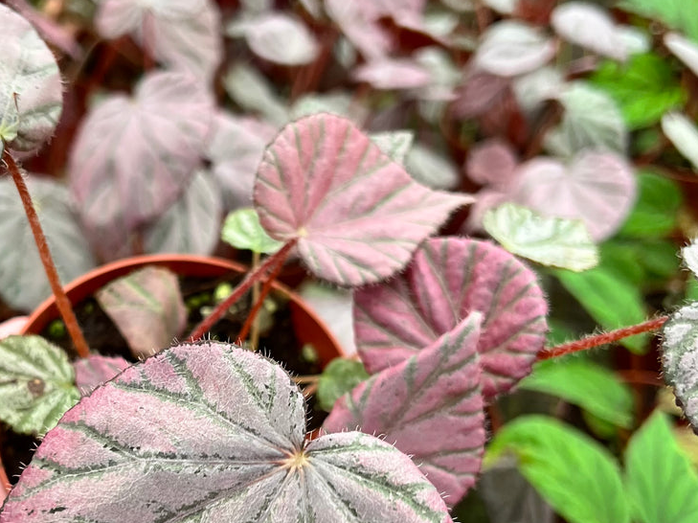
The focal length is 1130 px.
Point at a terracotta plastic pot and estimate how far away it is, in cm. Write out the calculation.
Pixel: (185, 268)
Edge pixels: (22, 330), (303, 300)
Size in pixels = sqrt((303 - 22)**2 + (330 - 300)**2) = 283 px
Physical size ~ 10.6 cm
Depth = focal length * physical size / size in pixels = 1130 * 10.6 / 283 = 42.3 cm
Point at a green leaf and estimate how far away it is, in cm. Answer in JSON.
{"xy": [16, 381], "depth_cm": 34.0}
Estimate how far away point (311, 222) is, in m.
0.345
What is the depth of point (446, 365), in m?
0.311
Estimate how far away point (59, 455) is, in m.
0.256
